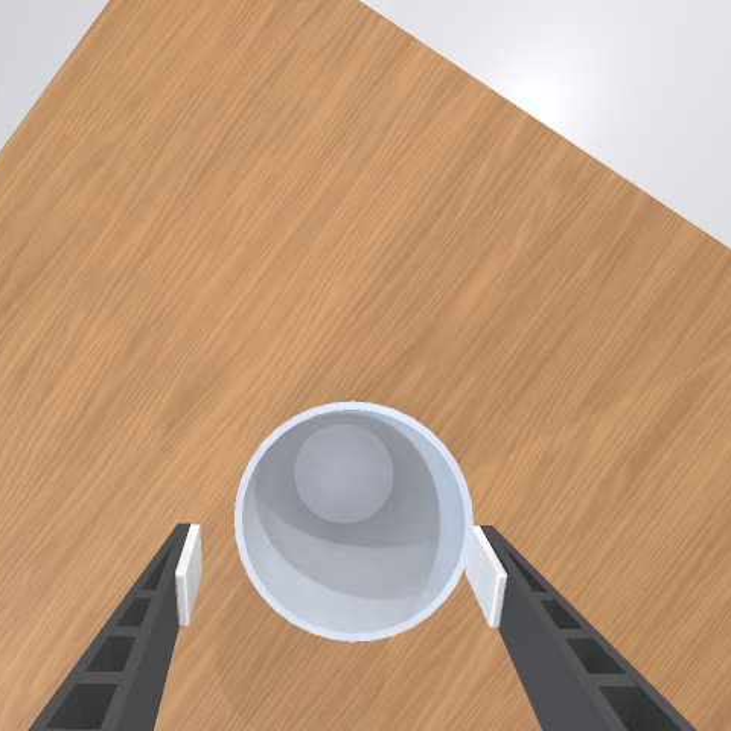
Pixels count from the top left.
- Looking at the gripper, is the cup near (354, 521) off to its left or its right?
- Right.
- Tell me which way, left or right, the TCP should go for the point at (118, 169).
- Left.
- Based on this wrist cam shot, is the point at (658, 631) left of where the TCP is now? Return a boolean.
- False
